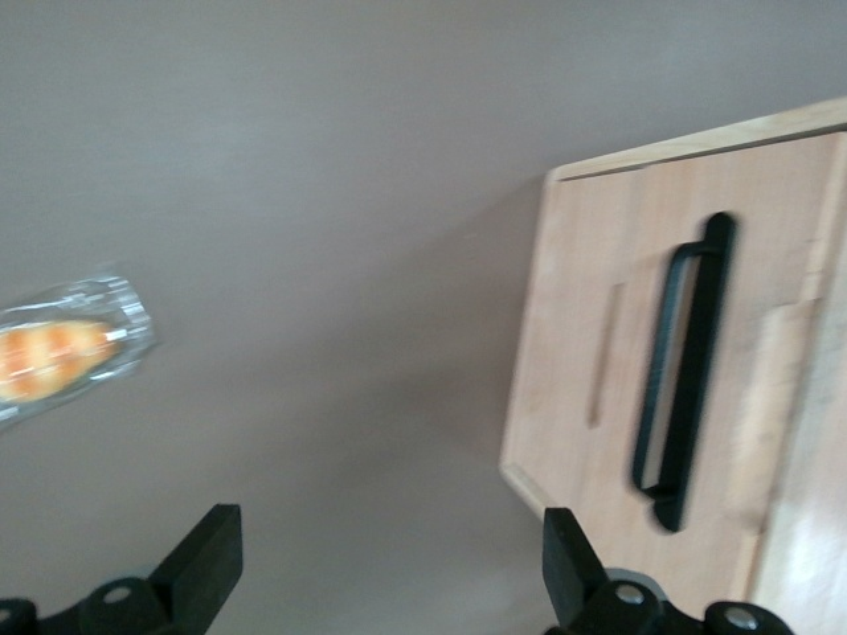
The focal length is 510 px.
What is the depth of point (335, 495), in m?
0.517
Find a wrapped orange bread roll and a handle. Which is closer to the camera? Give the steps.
Wrapped orange bread roll: pixel (58, 351), depth ≈ 40.0 cm
Handle: pixel (683, 376), depth ≈ 30.9 cm
Depths: 30.9 < 40.0
Closer to the camera: handle
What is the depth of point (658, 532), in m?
0.333
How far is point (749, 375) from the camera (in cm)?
27.8
